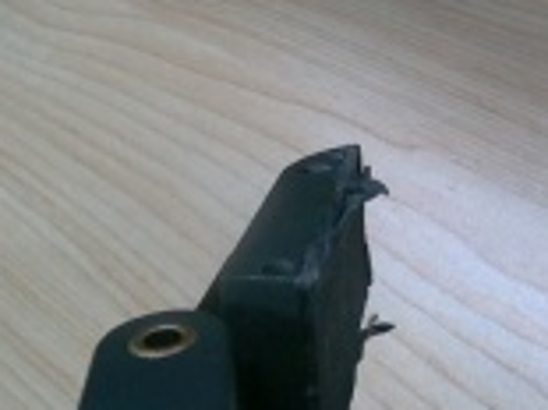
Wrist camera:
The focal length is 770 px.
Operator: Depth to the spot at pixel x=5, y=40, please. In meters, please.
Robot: It's about 0.318 meters away.
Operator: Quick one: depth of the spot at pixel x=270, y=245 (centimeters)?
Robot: Depth: 8.0 centimeters.
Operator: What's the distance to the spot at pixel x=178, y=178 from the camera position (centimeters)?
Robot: 24.4 centimeters or so.
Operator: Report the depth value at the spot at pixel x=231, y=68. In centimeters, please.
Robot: The spot at pixel x=231, y=68 sits about 25.7 centimeters away.
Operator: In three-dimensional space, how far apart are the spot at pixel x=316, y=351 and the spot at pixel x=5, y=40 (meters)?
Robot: They're about 0.275 meters apart.
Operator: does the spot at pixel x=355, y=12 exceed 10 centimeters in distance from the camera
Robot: Yes.
